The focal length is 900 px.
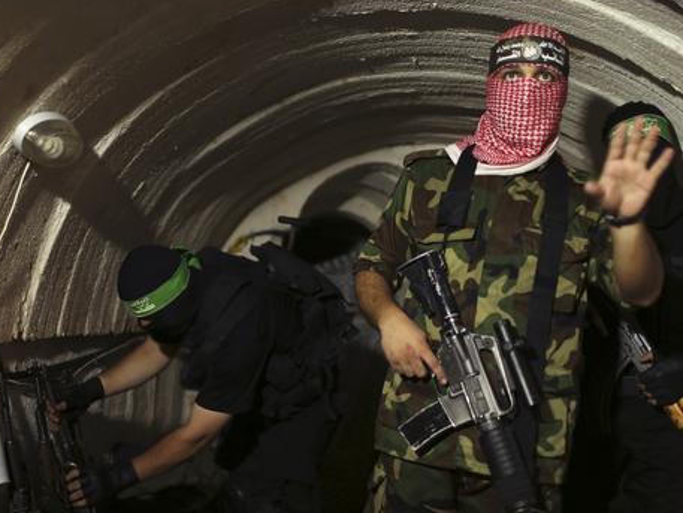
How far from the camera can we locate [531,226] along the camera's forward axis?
290 centimetres

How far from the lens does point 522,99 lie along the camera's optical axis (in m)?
2.84

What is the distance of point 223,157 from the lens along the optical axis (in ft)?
15.6

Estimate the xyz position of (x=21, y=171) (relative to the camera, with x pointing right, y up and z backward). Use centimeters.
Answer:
(-116, 31, -319)

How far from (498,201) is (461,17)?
3.62ft

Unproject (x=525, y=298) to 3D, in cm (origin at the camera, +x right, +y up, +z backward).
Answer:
(58, -13, -287)

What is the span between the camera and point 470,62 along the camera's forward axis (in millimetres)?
4184

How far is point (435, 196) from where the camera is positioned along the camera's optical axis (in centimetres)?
301

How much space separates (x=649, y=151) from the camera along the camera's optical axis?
237 centimetres

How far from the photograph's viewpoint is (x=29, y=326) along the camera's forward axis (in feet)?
12.4

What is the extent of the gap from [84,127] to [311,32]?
3.41ft

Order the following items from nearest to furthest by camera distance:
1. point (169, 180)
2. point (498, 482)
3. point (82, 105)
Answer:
point (498, 482), point (82, 105), point (169, 180)

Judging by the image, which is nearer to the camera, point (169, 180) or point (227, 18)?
point (227, 18)

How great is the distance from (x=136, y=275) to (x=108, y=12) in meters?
1.05

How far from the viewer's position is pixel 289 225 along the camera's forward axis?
6.07m

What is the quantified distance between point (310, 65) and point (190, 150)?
2.43 ft

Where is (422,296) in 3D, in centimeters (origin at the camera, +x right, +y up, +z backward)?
(26, -13, -290)

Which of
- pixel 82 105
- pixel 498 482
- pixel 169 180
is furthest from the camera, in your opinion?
pixel 169 180

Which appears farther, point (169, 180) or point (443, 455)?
point (169, 180)

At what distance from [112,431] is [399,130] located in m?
2.45

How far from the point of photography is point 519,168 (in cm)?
292

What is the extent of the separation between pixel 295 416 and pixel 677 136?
6.79 feet

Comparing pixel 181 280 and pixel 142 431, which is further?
pixel 142 431
